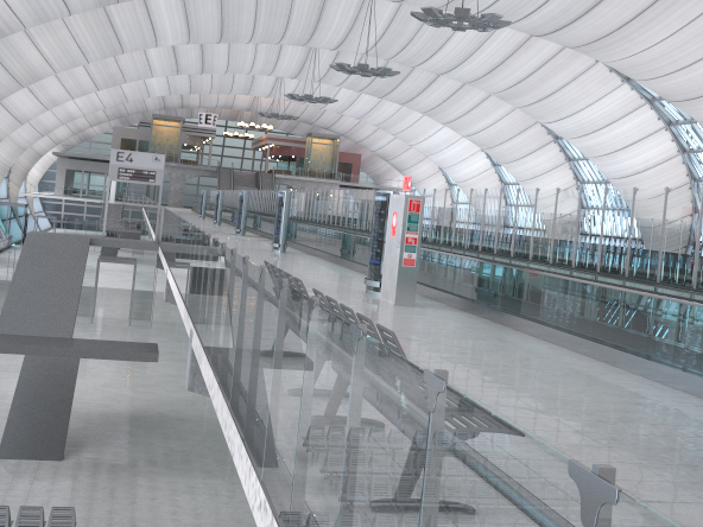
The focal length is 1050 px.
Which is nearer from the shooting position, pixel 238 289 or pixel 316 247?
pixel 238 289

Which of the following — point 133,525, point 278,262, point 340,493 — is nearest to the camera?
point 340,493

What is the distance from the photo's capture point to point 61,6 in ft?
149

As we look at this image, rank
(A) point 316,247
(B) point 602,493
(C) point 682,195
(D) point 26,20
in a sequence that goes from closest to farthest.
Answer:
(B) point 602,493, (C) point 682,195, (A) point 316,247, (D) point 26,20

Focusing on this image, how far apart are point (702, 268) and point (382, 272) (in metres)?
6.35

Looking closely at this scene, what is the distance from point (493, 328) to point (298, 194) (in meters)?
33.0

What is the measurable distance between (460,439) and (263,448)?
10.9 ft

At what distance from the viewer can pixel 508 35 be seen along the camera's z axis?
6273cm

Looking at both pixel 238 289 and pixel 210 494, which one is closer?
pixel 238 289

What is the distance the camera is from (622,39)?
49.4 metres

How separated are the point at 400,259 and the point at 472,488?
1486 centimetres

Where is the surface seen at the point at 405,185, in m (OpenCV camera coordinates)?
(0.91, -1.31, 17.69)

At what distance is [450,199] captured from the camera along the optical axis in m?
24.2

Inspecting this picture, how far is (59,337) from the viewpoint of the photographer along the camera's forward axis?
2480cm

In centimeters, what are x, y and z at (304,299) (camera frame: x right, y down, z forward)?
(-21, 16, 476)

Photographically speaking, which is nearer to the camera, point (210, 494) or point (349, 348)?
point (349, 348)

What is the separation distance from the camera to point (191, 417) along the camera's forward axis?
103 ft

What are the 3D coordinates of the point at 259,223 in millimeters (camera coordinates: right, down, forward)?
(-4121, -1810, 47820)

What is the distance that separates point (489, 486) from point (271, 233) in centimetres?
4139

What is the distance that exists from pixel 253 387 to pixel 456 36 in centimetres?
5947

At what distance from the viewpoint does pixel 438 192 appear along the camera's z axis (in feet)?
82.8

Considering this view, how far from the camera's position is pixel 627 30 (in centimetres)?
4841

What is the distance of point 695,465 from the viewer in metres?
6.90
